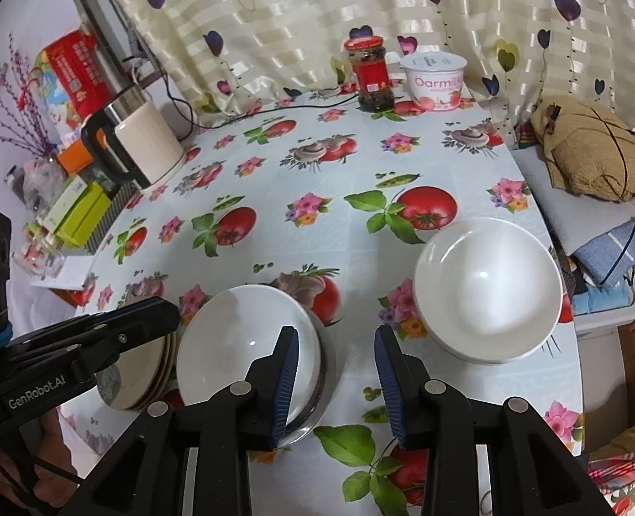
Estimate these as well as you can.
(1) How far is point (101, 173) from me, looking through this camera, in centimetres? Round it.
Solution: Roughly 60 cm.
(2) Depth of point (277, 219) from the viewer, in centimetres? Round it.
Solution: Roughly 35 cm.
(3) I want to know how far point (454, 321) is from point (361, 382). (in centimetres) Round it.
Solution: Roughly 9 cm.
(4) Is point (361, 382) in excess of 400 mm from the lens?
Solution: No.
